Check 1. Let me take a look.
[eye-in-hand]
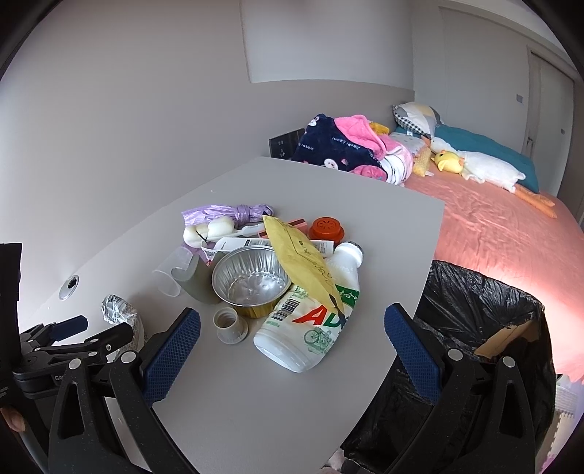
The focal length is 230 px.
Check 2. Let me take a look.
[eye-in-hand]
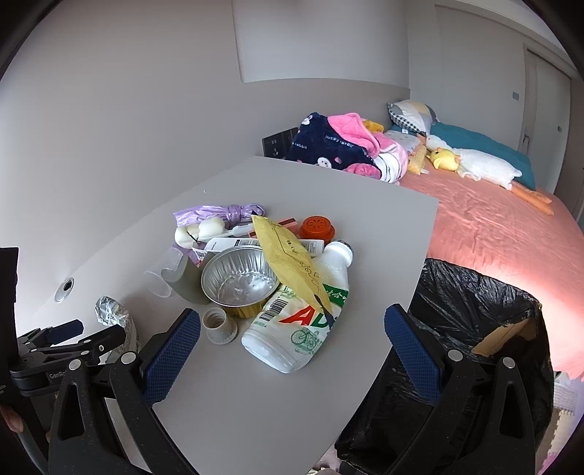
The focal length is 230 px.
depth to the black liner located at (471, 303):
0.332 m
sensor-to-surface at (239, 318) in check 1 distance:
0.196 m
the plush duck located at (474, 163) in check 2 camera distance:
1.017 m
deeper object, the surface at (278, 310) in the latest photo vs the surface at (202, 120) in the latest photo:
the surface at (202, 120) in the latest photo
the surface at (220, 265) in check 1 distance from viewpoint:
0.229 m
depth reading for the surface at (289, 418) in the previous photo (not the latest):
0.141 m
